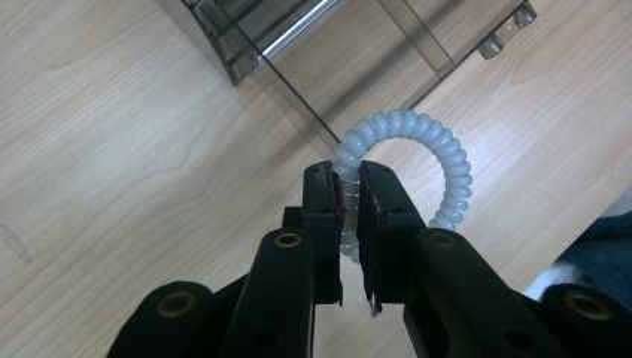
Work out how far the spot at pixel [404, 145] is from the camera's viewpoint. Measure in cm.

Approximately 24.2 cm

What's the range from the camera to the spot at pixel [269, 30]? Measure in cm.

Approximately 23.3 cm

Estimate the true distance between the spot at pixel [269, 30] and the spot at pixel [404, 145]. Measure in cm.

Approximately 13.0 cm

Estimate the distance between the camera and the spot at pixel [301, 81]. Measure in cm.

Approximately 23.7 cm

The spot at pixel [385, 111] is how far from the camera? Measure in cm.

Approximately 24.1 cm

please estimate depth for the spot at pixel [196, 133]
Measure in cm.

Approximately 23.1 cm

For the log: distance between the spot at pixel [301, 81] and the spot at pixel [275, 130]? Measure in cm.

Approximately 4.1 cm

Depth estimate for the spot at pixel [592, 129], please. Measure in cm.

Approximately 25.5 cm

